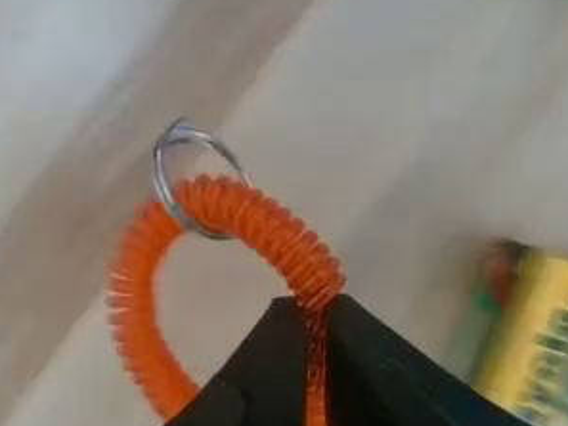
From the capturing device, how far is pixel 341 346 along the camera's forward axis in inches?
3.35

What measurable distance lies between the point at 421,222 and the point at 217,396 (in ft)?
0.350

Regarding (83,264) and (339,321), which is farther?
(83,264)

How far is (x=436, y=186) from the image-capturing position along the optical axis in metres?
0.163

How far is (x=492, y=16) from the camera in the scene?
0.159 meters

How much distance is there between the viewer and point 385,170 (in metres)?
0.161

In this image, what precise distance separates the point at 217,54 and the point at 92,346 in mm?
80

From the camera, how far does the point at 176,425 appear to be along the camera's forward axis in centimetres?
6.2

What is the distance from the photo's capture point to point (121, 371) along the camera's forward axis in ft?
0.517

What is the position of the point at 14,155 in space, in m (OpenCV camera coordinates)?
(-0.065, -0.014, 0.146)

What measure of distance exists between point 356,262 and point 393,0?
67mm

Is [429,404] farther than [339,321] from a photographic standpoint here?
No

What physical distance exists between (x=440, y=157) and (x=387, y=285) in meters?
0.036

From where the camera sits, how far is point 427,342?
0.168 meters

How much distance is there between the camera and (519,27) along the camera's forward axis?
16.1 cm

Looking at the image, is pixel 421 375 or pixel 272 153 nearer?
pixel 421 375

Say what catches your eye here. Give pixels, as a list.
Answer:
- orange coil band (217, 279)

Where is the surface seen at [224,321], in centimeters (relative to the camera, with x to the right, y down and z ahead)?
(-1.6, 2.8, 16.0)
